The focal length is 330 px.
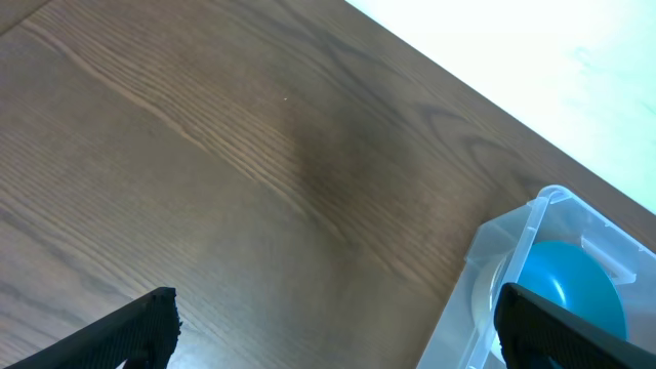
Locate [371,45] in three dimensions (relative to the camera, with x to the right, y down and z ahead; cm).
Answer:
(6.9, -23.1, 55.1)

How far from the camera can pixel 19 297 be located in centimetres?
34.9

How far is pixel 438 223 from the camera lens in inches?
19.20

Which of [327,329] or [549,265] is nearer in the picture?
[327,329]

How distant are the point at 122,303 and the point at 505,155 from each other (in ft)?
1.920

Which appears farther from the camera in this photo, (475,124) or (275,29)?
(475,124)

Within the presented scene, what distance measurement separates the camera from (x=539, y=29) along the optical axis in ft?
1.455

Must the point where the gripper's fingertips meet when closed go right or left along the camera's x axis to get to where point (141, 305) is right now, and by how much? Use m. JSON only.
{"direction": "left", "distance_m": 0.046}

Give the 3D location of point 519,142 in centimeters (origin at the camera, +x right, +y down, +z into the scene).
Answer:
(32.3, -7.2, 56.5)

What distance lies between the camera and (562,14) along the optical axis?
1.368ft

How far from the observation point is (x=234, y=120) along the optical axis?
46.0cm

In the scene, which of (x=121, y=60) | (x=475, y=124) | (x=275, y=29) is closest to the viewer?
(x=121, y=60)

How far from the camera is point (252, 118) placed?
0.467 meters

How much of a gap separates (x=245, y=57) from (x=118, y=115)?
0.189 m

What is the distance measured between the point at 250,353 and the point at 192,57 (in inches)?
15.76

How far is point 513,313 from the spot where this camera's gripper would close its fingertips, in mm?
48

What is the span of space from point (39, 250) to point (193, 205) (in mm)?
166

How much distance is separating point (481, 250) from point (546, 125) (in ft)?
0.887

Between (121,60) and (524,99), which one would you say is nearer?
(121,60)

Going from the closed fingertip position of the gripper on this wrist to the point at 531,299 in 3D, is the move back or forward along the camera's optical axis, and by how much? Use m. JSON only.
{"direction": "back", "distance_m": 0.018}

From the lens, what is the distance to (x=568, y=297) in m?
0.452

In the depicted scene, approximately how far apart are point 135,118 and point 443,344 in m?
0.477

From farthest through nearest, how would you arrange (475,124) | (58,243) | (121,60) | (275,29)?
1. (475,124)
2. (275,29)
3. (121,60)
4. (58,243)

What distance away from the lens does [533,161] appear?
1.841ft

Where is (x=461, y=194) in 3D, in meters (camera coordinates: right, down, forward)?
(0.203, 0.014, 0.511)

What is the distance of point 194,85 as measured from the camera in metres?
0.461

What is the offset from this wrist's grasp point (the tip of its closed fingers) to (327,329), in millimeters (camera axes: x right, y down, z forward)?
(-2, 145, 316)
